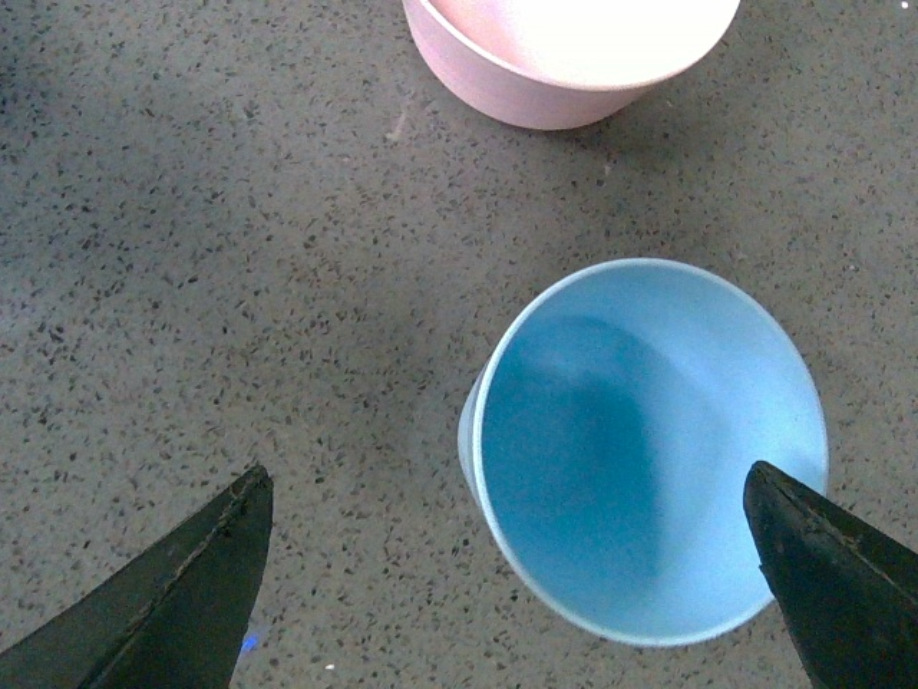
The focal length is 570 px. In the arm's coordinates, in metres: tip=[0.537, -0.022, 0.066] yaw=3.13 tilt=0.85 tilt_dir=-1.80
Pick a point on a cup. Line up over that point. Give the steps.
Cup: at (623, 409)
Going straight down, the gripper lands at: (493, 482)
Offset right in the picture ≈ 0.065 m
Offset up in the picture ≈ 0.029 m
Picture right, in the arm's axes = (cos(yaw), sin(yaw)) = (cos(3.13), sin(3.13)) = (-1.000, 0.012)
Picture up, in the arm's axes = (-sin(yaw), cos(yaw)) = (-0.012, -1.000)
Move = offset right × picture right + offset up × picture up = 0.065 × (-1.000, 0.012) + 0.029 × (-0.012, -1.000) = (-0.065, -0.028) m
Target = tip + move = (0.537, -0.022) + (-0.065, -0.028) = (0.472, -0.050) m
Length of the move = √((-0.065)² + (-0.028)²) = 0.071 m
Lined up to begin with (within 0.02 m)? 0.071 ≥ 0.02, so no
